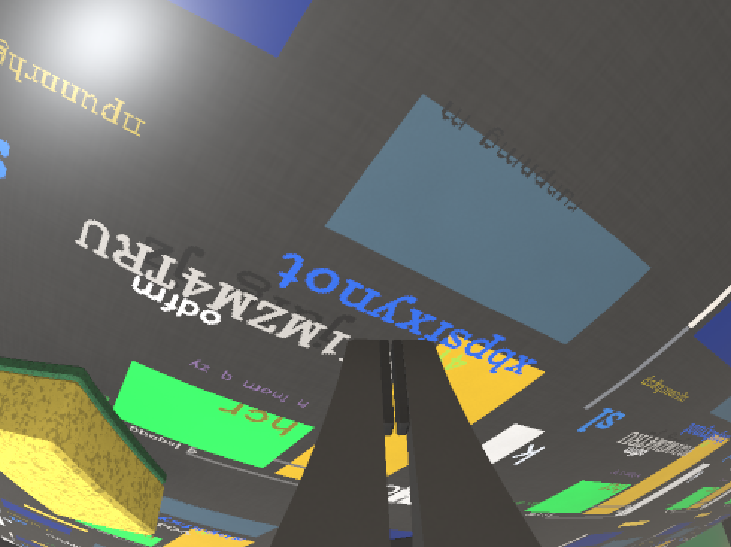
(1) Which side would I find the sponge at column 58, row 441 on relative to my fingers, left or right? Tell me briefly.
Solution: left
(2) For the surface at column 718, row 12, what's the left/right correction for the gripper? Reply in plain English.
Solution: 77 millimetres right to line up with the surface at column 718, row 12.
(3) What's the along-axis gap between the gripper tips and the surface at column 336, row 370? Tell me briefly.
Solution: 26 millimetres more.
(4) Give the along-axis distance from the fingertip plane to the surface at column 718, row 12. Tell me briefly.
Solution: 26 millimetres along the approach axis.
